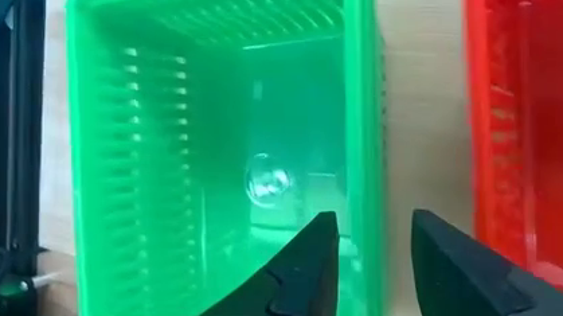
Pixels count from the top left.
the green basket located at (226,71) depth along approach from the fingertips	119 millimetres
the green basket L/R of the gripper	Left
